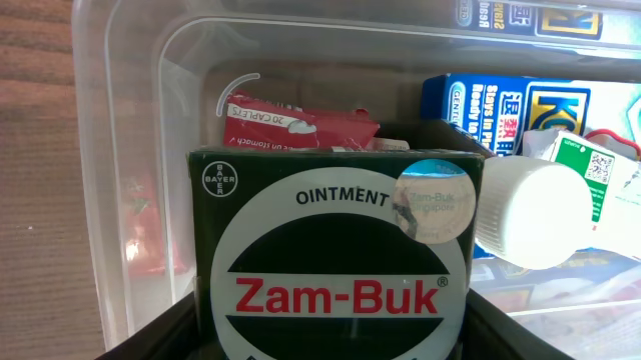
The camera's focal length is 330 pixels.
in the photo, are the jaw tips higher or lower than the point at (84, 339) higher
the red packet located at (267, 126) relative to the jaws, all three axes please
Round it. left 2cm, then up 3cm, then forward 7cm
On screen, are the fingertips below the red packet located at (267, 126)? yes
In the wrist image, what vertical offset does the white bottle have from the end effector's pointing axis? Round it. up 3cm
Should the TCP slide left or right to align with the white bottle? right
